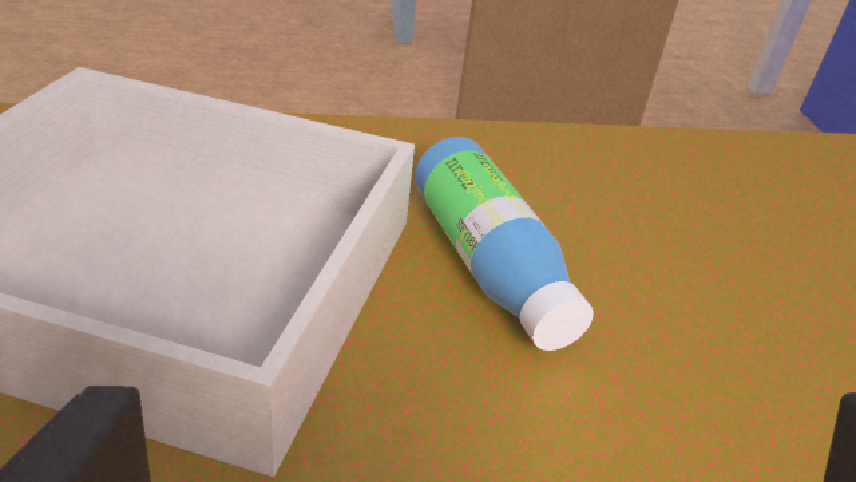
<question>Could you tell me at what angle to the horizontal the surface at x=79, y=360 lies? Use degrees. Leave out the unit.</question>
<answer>90</answer>
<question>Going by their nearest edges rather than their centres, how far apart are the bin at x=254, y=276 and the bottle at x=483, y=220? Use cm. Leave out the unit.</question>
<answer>0.9</answer>
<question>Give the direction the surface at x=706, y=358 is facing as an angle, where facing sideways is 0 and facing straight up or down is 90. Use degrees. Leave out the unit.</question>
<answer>90</answer>
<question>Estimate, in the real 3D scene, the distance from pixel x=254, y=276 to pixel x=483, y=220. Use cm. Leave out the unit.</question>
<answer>11.5</answer>
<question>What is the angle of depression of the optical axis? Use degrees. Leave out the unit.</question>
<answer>37</answer>
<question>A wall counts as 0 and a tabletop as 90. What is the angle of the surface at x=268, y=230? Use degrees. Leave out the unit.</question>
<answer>90</answer>
